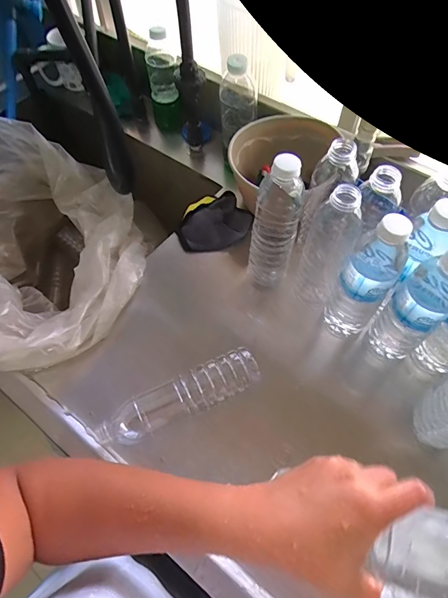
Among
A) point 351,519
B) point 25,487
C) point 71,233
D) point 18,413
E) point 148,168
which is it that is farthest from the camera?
point 18,413

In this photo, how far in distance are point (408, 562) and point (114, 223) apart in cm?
57.3

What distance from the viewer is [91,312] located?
21.34 inches

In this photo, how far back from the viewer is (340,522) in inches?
10.66

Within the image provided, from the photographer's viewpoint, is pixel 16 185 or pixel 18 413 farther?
pixel 18 413

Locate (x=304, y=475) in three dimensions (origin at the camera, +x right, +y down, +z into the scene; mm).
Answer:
(62, 138, 300)

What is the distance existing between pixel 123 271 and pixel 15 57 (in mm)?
587

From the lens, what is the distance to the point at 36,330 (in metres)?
0.513

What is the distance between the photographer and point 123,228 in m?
0.686

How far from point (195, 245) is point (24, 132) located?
0.471 metres

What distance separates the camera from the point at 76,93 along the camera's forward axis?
887 millimetres

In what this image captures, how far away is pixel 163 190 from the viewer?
821 millimetres

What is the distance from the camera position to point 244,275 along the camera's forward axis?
61.7 centimetres

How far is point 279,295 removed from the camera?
0.599 m

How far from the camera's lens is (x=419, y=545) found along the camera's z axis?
11.88 inches

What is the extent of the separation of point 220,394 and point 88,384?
225 millimetres

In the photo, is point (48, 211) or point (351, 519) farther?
point (48, 211)

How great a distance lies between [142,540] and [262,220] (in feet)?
1.191

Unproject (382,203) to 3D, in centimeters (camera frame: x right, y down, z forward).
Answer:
(18.9, -11.4, 45.8)

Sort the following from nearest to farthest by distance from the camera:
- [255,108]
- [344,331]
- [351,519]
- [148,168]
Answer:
[351,519]
[344,331]
[255,108]
[148,168]

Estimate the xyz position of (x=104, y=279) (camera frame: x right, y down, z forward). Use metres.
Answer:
(-0.175, -0.028, 0.561)

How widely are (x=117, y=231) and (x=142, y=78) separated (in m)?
0.333

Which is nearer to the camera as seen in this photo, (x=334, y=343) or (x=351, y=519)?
(x=351, y=519)
